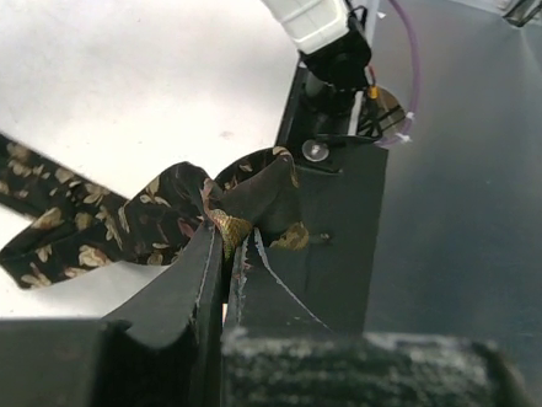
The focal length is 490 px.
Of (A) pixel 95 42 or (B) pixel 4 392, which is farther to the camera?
(A) pixel 95 42

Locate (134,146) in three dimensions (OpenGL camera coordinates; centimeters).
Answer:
(-15.4, 6.4, -53.6)

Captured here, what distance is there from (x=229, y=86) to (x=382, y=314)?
1.042ft

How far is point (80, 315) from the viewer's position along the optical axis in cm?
45.2

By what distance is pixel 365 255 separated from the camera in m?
0.525

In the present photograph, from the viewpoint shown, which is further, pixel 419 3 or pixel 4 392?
pixel 419 3

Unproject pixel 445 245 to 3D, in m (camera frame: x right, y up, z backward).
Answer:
(0.193, -0.046, -0.547)

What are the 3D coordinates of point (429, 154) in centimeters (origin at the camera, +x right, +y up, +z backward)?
(19.3, 6.0, -59.7)

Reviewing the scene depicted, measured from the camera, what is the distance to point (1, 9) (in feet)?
1.928

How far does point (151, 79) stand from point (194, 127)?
0.087m

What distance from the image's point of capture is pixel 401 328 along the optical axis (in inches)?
19.62

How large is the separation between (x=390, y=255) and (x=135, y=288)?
0.269 m

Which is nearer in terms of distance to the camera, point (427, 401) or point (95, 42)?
point (427, 401)

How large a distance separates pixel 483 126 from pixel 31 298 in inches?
22.24

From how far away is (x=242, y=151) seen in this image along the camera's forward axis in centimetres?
55.4

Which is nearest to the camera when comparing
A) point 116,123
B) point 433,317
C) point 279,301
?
point 279,301

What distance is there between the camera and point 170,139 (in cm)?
54.7

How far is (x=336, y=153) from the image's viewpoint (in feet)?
1.880

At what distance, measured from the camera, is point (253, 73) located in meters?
0.605

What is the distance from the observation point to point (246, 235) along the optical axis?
0.436ft

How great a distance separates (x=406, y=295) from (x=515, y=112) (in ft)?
1.027

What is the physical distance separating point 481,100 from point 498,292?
261 millimetres

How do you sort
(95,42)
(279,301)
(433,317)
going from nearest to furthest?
(279,301) < (433,317) < (95,42)
